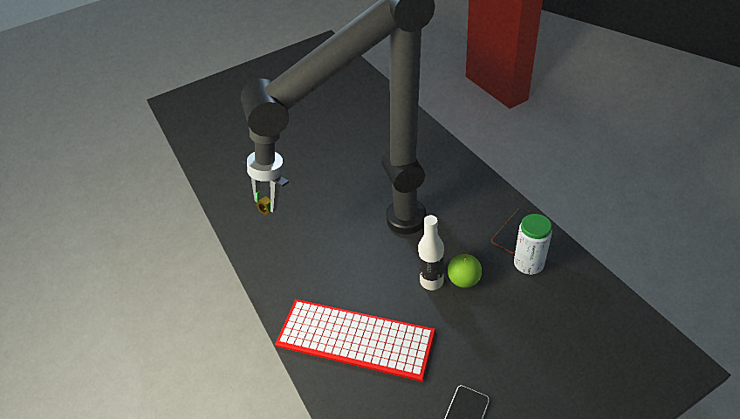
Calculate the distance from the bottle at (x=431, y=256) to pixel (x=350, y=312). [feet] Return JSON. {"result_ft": 0.8}
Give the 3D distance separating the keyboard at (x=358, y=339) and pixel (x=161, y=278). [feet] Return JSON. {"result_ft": 5.0}
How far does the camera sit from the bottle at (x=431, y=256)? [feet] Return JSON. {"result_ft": 4.1}
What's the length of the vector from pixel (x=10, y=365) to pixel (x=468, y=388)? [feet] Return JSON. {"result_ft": 6.6}
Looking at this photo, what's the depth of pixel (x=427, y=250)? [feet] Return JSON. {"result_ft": 4.1}
